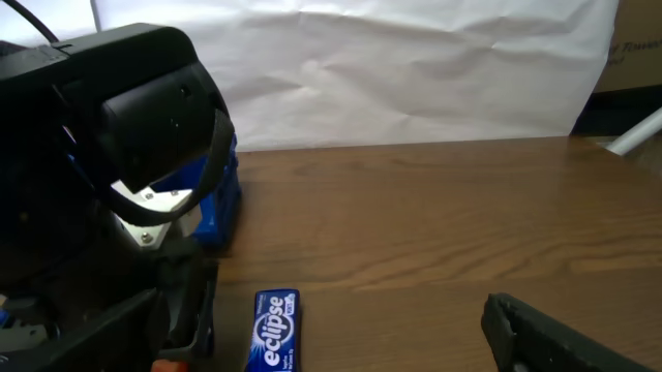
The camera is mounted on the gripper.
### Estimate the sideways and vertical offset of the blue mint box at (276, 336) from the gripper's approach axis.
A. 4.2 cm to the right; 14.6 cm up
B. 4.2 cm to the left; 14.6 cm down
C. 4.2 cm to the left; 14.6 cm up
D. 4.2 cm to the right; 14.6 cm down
B

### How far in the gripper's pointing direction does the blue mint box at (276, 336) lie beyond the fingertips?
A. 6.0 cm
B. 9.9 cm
B

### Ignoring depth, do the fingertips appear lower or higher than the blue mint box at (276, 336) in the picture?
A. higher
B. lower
A

